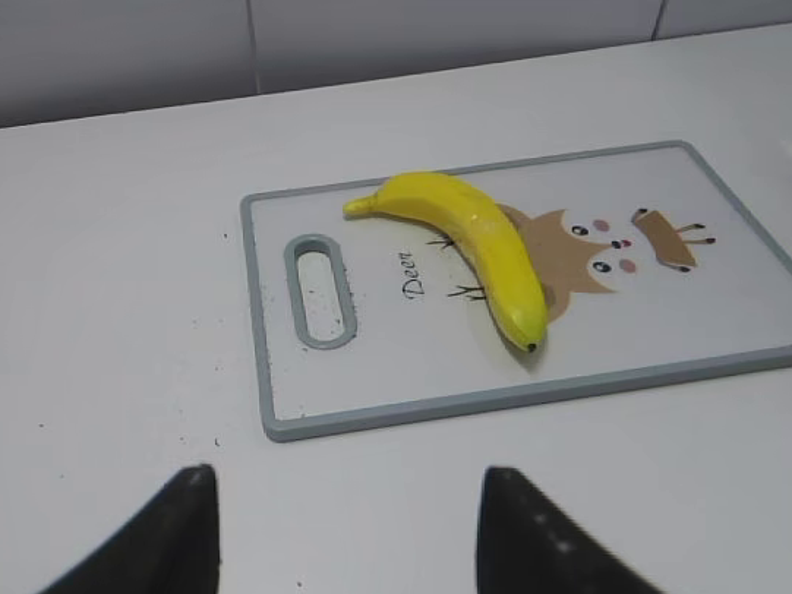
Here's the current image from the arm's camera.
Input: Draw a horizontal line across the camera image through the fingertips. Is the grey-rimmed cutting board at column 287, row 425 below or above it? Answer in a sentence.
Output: The grey-rimmed cutting board at column 287, row 425 appears above the fingertips in the camera image.
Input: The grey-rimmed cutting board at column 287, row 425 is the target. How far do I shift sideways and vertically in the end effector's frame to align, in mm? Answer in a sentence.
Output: Move the gripper 30 millimetres left and 126 millimetres down.
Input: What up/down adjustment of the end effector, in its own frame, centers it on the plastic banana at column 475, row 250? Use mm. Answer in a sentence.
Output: The up/down offset of the plastic banana at column 475, row 250 from the tool axis, in gripper coordinates, is 49 millimetres down.
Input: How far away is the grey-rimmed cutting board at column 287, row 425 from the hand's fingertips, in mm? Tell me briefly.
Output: 298 millimetres away.
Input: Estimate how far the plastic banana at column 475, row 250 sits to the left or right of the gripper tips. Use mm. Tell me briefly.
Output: 90 millimetres right.
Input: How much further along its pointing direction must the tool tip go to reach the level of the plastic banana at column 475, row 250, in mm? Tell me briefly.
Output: Something like 365 millimetres.
